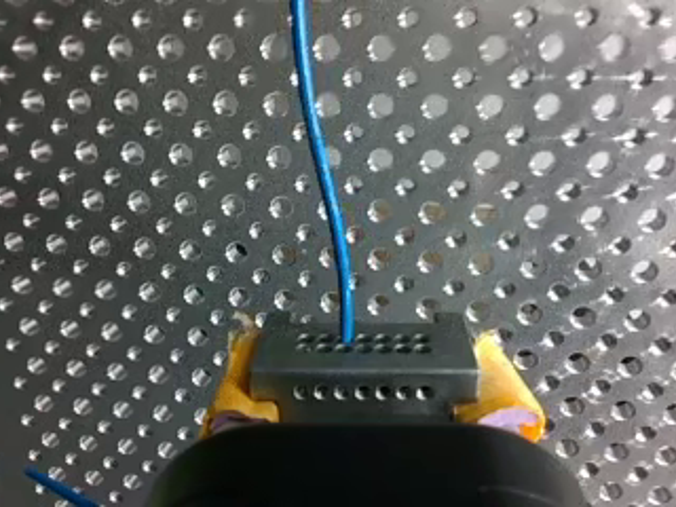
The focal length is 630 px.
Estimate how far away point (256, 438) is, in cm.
9.2
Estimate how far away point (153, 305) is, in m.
0.278
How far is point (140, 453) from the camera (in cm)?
30.6
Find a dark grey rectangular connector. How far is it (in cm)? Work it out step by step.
Location: (396, 377)
Edge pixels: (252, 367), (476, 367)
Apparent size = 476 − 252 = 224 px
Real size ≈ 4.4 cm
Distance = focal length × real size ÷ apparent size = 630 × 4.4 ÷ 224 = 12.4 cm
